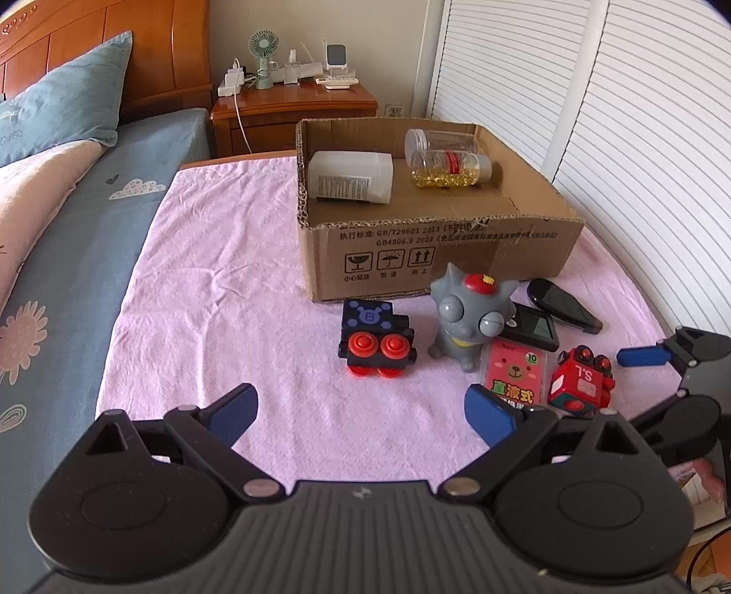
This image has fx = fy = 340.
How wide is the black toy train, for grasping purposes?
4.8cm
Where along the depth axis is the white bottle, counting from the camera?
31.0cm
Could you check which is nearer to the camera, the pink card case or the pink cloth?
the pink card case
